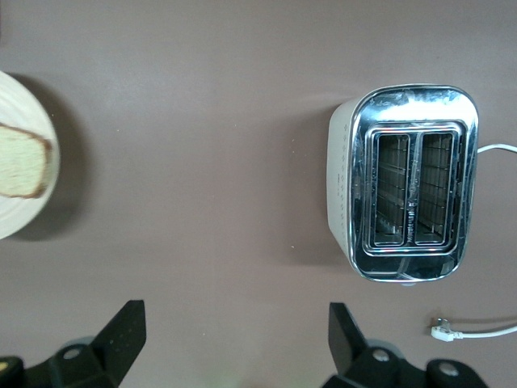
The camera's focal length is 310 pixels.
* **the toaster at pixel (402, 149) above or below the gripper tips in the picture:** above
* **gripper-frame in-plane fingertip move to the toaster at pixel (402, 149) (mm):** 190 to the right, 91 up
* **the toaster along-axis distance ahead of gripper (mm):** 234
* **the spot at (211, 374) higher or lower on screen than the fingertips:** lower
